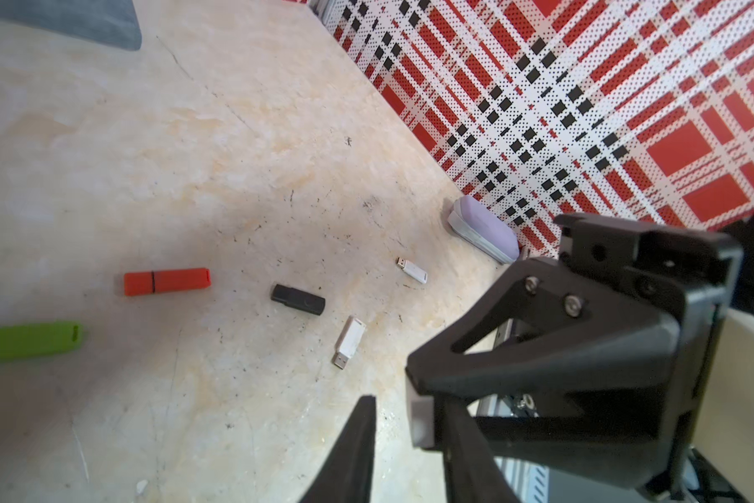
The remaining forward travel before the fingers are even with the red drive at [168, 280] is 137 mm.
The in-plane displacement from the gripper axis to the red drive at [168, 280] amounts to 200 mm left and 41 mm down.
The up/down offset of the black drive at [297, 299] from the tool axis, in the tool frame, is 90 mm down.
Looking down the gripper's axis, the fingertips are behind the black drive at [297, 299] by 178 mm.
